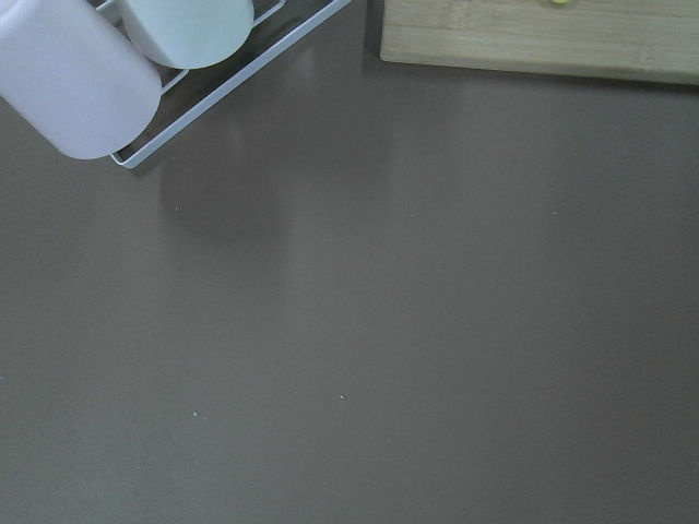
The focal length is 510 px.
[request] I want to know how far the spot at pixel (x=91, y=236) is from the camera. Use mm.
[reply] 370
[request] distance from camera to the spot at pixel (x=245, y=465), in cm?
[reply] 36.0
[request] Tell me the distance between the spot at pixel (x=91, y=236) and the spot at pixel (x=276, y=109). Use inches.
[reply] 6.4
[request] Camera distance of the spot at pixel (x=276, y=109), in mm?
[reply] 361
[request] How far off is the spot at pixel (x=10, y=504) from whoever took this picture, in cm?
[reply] 37.2
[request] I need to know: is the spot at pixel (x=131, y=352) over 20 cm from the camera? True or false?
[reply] true
